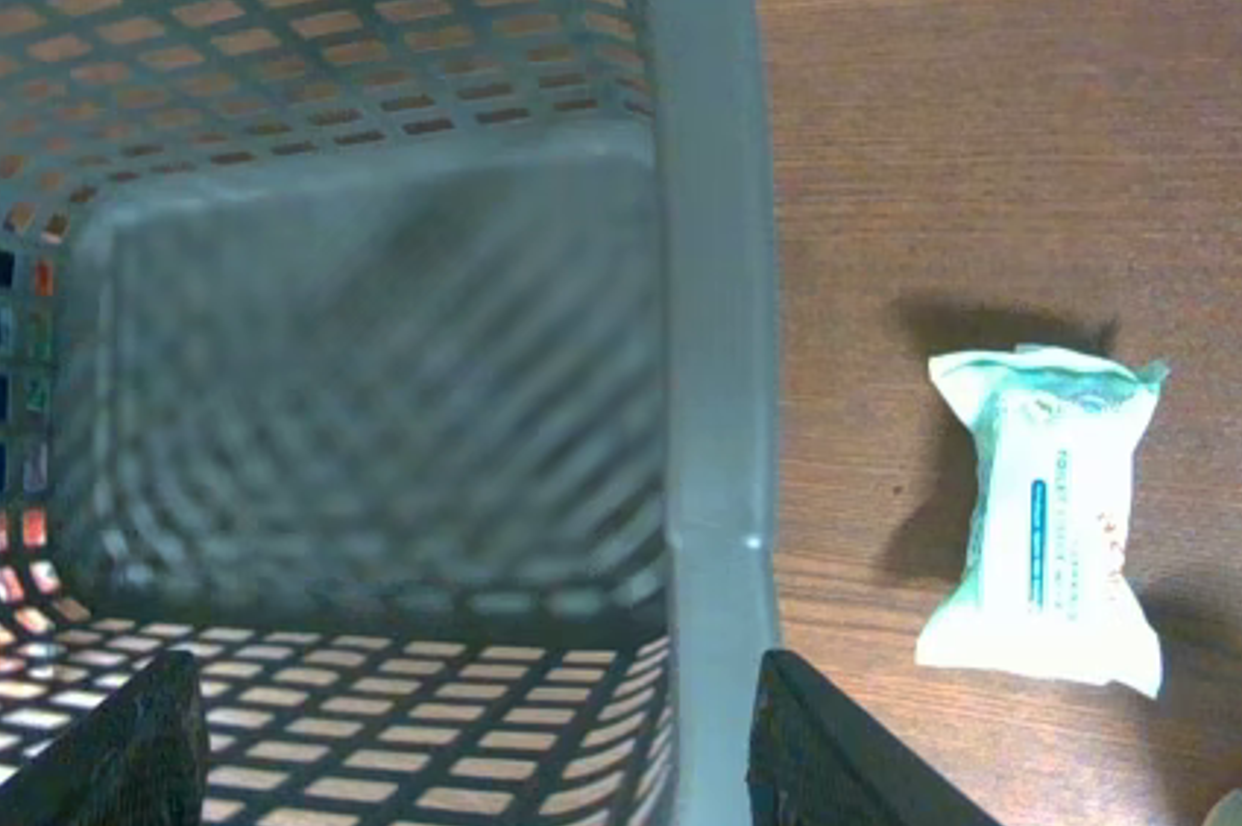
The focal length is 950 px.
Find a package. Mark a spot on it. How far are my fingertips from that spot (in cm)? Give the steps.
Where the fingertips would meet: pixel (481, 702), depth ≈ 9.5 cm
Package: pixel (1041, 613), depth ≈ 34.2 cm
Ahead = object depth − fingertip depth = 34.2 − 9.5 = 24.7 cm
Right of the fingertips ≈ 20.2 cm
Down from the fingertips ≈ 6.0 cm
Distance = √(ahead² + right² + down²) = √(24.7² + 20.2² + 6.0²) = 32.5 cm
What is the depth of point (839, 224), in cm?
41.6
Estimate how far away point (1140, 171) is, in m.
0.375
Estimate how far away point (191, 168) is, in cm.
49.2
